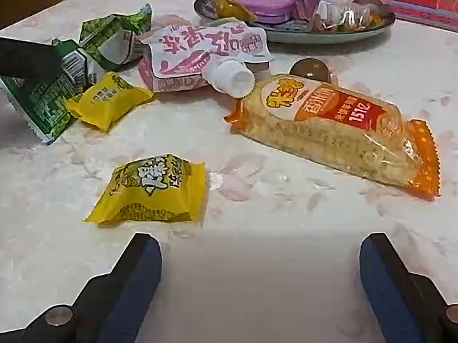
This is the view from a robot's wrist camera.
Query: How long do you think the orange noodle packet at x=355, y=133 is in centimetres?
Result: 9.3
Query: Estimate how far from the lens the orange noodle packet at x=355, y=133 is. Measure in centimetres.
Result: 15.3
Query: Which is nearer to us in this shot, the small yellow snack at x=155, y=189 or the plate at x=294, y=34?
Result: small yellow snack
